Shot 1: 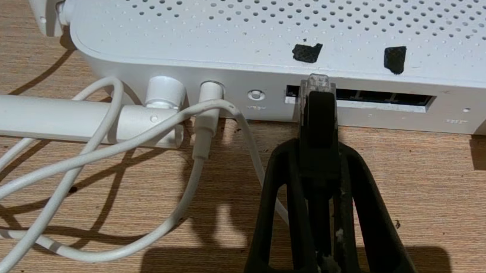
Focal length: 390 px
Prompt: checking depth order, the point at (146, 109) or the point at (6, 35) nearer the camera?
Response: In the comparison between the point at (146, 109) and the point at (6, 35), the closer to the camera is the point at (146, 109).

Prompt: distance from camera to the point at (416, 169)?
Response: From the look of it, the point at (416, 169) is 0.152 meters from the camera.

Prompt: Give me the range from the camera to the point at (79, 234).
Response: The camera depth at the point at (79, 234) is 0.144 meters.

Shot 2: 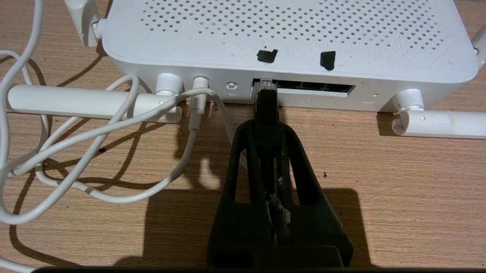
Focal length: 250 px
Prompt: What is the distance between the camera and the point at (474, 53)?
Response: The distance between the lens and the point at (474, 53) is 0.130 meters.

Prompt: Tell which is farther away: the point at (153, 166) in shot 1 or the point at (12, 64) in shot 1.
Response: Of the point at (153, 166) in shot 1 and the point at (12, 64) in shot 1, the one sitting further away is the point at (12, 64) in shot 1.

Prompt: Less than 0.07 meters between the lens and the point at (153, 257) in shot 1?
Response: nope

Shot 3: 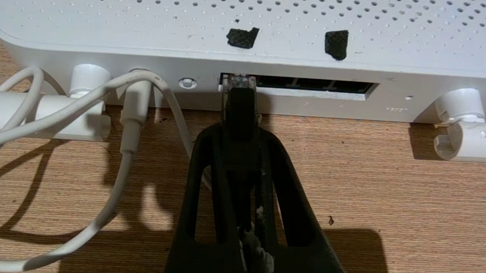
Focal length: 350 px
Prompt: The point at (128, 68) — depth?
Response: From the look of it, the point at (128, 68) is 0.114 meters from the camera.

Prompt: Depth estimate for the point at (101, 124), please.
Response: From the lens, the point at (101, 124) is about 0.109 meters away.

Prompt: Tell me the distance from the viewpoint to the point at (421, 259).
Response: The z-distance from the camera to the point at (421, 259) is 0.131 meters.

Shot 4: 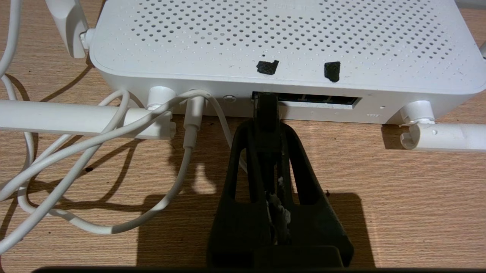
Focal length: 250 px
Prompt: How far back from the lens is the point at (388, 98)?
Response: The distance between the lens and the point at (388, 98) is 0.119 meters.

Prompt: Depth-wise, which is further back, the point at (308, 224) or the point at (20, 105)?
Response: Between the point at (308, 224) and the point at (20, 105), the object deeper in the scene is the point at (20, 105).

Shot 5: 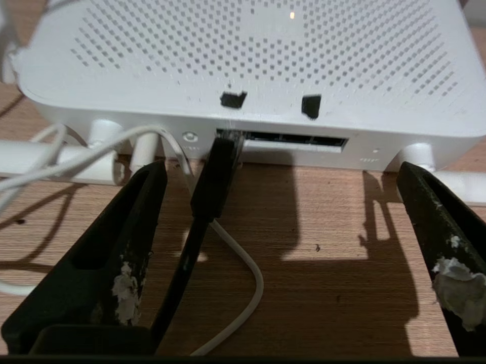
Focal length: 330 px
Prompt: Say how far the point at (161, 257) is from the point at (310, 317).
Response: Going straight from the point at (161, 257) to the point at (310, 317) covers 0.065 meters.

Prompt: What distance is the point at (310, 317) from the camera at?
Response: The point at (310, 317) has a depth from the camera of 0.130 meters.

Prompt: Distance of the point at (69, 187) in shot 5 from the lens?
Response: The depth of the point at (69, 187) in shot 5 is 0.147 meters.

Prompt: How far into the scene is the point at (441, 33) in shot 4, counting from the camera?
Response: From the look of it, the point at (441, 33) in shot 4 is 0.127 meters from the camera.

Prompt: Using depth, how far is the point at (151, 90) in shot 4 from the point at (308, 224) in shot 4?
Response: The real-world distance between the point at (151, 90) in shot 4 and the point at (308, 224) in shot 4 is approximately 0.091 meters.

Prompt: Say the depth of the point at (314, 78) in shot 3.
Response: The z-distance from the camera to the point at (314, 78) in shot 3 is 0.122 meters.

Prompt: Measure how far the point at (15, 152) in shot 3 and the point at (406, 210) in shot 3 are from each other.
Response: distance from the point at (15, 152) in shot 3 to the point at (406, 210) in shot 3 is roughly 0.150 meters

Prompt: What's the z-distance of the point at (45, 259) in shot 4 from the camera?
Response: From the look of it, the point at (45, 259) in shot 4 is 0.110 meters from the camera.

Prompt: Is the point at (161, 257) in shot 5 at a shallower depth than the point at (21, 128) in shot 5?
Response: yep

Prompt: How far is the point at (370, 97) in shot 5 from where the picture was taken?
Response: The point at (370, 97) in shot 5 is at a depth of 0.134 meters.

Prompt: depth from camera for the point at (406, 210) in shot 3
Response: The estimated depth of the point at (406, 210) in shot 3 from the camera is 0.139 meters.

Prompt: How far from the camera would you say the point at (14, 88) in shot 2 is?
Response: Relative to the camera, the point at (14, 88) in shot 2 sits at a depth of 0.120 meters.

